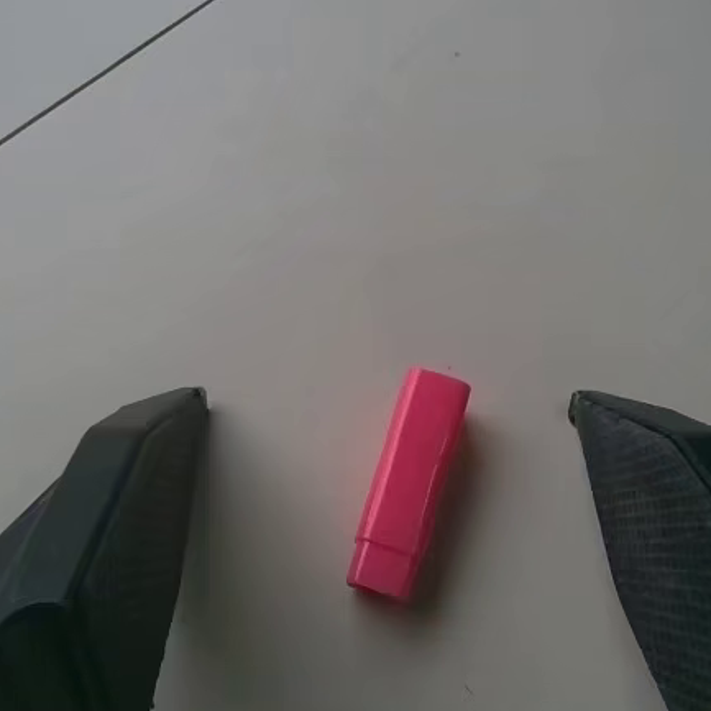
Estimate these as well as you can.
What's your best estimate of how long the pink cap at (393, 532) is? In centimeters, please. Digits only. Answer: 3.1
